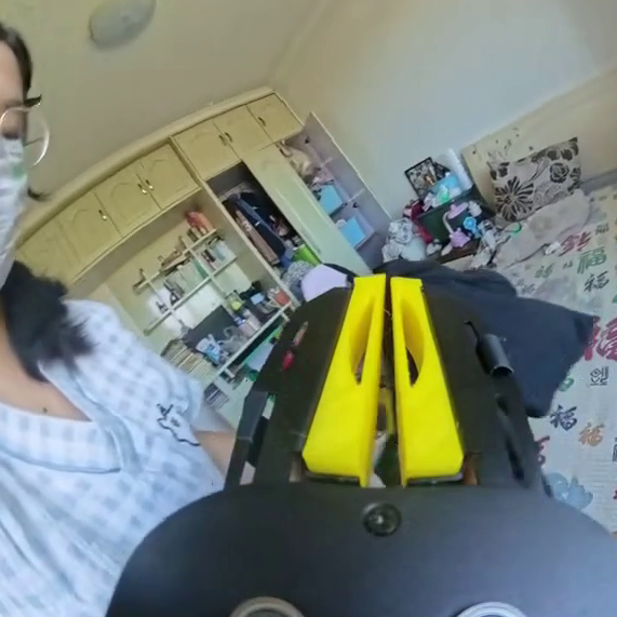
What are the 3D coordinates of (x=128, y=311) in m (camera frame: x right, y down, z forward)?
(-1.725, 0.054, 2.716)

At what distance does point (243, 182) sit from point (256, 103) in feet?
2.908

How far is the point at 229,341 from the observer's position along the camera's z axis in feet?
8.747

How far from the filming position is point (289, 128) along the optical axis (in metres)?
2.975

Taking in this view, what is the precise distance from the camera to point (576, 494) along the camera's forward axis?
408 millimetres

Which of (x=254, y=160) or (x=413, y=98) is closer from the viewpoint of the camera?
(x=413, y=98)

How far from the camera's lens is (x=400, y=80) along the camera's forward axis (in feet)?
6.255

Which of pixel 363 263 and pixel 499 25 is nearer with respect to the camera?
pixel 499 25

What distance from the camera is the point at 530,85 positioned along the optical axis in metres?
1.233

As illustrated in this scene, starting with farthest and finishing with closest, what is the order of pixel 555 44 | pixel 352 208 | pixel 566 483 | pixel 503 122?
pixel 352 208 → pixel 503 122 → pixel 555 44 → pixel 566 483

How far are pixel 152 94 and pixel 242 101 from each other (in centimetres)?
107.1

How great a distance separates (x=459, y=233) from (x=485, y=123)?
851 millimetres

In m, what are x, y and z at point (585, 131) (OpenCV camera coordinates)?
(1.576, -1.063, 1.083)

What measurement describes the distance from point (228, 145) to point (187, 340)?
1848mm

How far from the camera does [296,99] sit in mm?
2825

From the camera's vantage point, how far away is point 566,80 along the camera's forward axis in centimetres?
102.1

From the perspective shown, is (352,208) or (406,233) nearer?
(406,233)

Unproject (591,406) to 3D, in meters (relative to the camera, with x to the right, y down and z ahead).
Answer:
(0.687, 0.273, 0.518)

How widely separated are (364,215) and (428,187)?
1101 millimetres

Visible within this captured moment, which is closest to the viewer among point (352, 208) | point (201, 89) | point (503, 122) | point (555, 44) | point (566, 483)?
point (566, 483)

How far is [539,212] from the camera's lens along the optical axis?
4.390ft

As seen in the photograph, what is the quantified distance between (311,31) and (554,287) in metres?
2.956

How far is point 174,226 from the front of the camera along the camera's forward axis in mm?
2970
